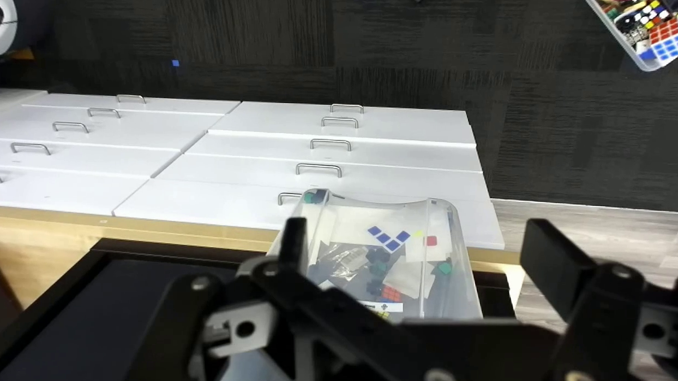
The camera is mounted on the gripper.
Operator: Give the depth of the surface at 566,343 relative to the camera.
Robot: 78 millimeters.
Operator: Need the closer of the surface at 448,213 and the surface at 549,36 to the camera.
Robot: The surface at 448,213.
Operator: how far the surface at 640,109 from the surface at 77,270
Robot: 1579 millimeters.
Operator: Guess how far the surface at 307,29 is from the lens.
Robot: 1304 millimeters.
